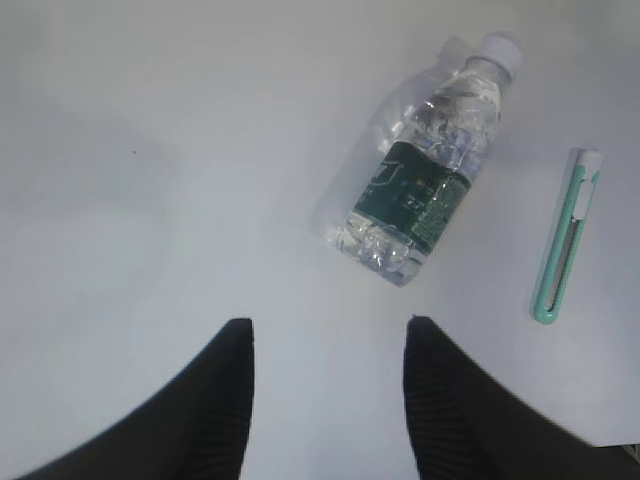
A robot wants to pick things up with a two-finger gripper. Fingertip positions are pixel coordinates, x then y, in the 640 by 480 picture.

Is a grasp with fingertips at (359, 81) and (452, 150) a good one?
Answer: No

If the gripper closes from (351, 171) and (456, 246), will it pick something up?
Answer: Yes

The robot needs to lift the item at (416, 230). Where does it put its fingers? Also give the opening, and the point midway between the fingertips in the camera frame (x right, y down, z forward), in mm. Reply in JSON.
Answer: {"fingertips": [[387, 124], [487, 185]], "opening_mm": 81, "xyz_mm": [81, -48, 340]}

